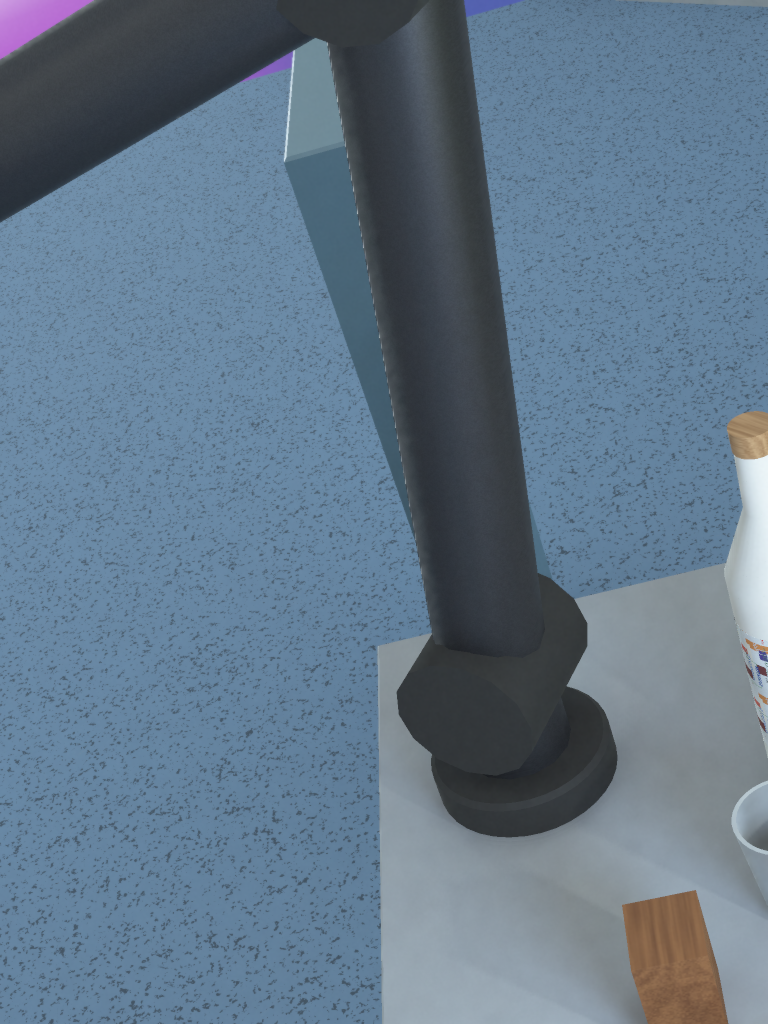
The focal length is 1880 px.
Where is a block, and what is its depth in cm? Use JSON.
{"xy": [674, 961], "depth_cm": 116.0}
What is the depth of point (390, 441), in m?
2.295
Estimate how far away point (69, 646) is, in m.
3.424
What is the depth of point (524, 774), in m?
1.395
